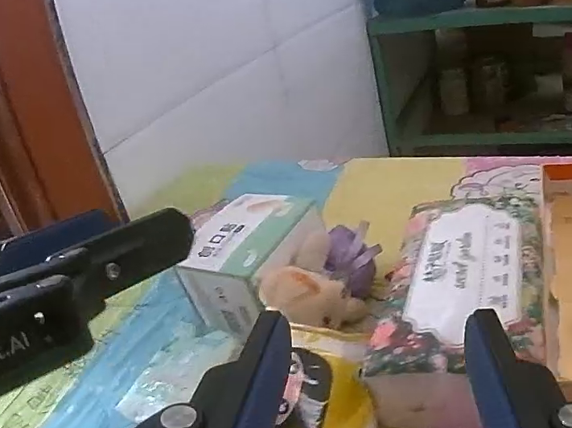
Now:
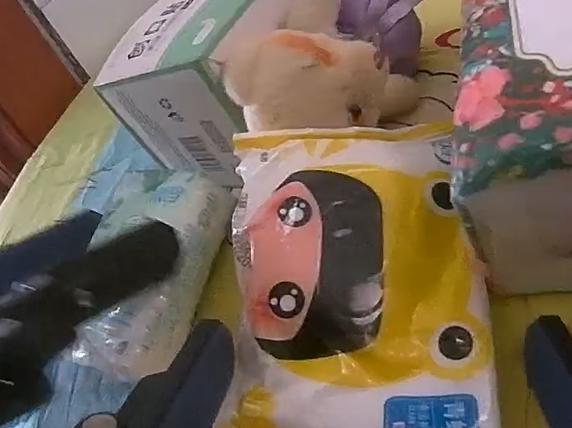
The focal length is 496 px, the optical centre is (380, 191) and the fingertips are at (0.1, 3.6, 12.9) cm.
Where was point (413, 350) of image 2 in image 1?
out of view
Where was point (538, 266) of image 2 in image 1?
[400, 415]
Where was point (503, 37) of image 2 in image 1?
[400, 306]
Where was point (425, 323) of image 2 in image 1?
out of view
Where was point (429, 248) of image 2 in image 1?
[353, 396]
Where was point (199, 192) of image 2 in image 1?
[231, 345]
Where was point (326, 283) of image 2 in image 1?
[300, 402]
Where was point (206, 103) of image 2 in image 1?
[245, 297]
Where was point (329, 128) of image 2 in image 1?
[311, 326]
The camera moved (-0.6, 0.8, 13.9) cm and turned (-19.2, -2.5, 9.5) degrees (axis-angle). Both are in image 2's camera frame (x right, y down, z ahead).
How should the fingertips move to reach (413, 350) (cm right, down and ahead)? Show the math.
Same point in image 1: out of view, so can't triangulate
Depth by eye ≈ 11.2 cm
Right of the camera = (x − centre x) × depth / focal length = (413 − 380) × 11.2 / 496 = 0.7 cm
Down from the camera = (y − centre y) × depth / focal length = (350 − 191) × 11.2 / 496 = 3.6 cm
Offset = (right, down, depth) − fingertips = (0.7, 3.6, 11.2) − (0.1, 3.6, 12.9) = (0.6, 0.0, -1.7) cm
Between the fingers? yes
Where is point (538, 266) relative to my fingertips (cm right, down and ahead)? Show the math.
Same point in image 1: (400, 415)
Lens distortion: significant, but it mostly cancels in the depth
Without the rotation = (400, 415) rotated by (19.2, 2.5, -9.5) degrees = (440, 229)
Shift in x = 440 − 538 = -98 px
Pixels from centre = 440 − 380 = 60 px
Depth = (focal length × move right − pixels from centre × move ahead) / shift = (496 × (-0.6) − 60 × 13.9) / (-98) = (-297.6 − 834) / (-98) = -1131.6 / (-98) = 11.5 cm
Right of the camera = (x − centre x) × depth / focal length = (538 − 380) × 11.5 / 496 = 3.7 cm
Down from the camera = (y − centre y) × depth / focal length = (266 − 191) × 11.5 / 496 = 1.7 cm
Offset = (right, down, depth) − fingertips = (3.7, 1.7, 11.5) − (0.1, 3.6, 12.9) = (3.6, -1.9, -1.4) cm
Between the fingers? no
